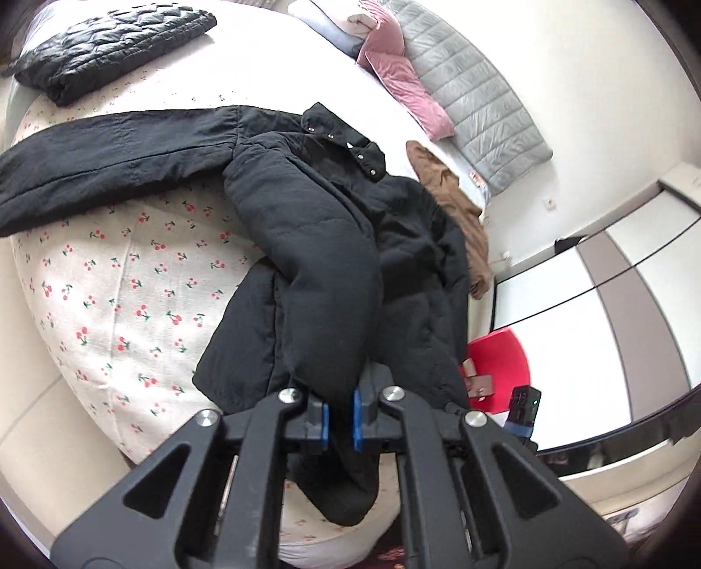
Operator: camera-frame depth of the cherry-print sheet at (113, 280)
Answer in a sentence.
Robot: As far as I can tell, the cherry-print sheet at (113, 280) is 20.1cm from the camera.
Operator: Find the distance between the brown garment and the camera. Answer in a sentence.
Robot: From where the picture was taken, the brown garment is about 81.9cm away.
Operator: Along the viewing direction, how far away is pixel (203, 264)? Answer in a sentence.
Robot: In camera coordinates, pixel (203, 264) has a depth of 28.2cm.
